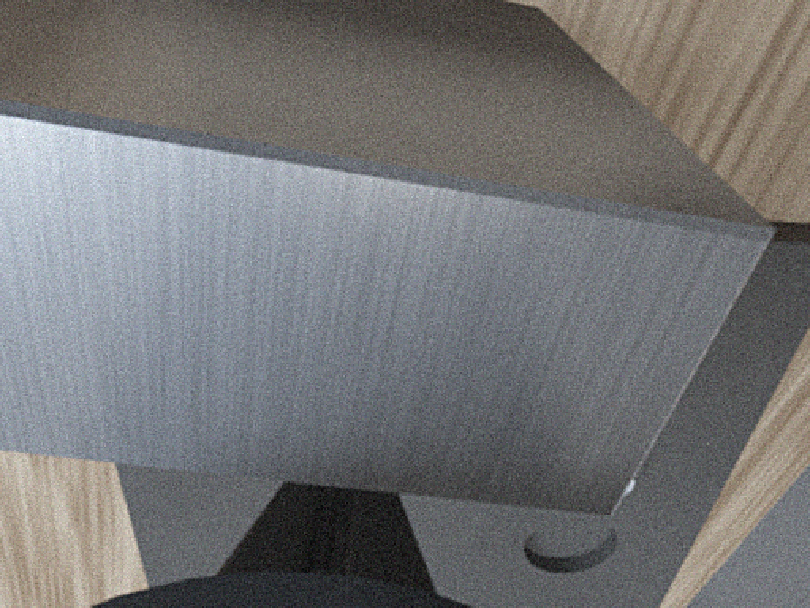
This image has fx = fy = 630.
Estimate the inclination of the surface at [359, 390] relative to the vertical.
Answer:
around 90 deg
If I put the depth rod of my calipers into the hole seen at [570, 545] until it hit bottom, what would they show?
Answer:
around 0.6 centimeters
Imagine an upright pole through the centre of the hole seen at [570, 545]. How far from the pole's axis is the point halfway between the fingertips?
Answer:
around 11.2 centimeters
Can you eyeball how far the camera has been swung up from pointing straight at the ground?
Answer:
around 34 deg
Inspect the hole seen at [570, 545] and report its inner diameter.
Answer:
around 3.1 centimeters
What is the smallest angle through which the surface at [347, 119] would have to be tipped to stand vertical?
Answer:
around 0 deg
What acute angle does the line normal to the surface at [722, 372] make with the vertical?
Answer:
around 0 deg
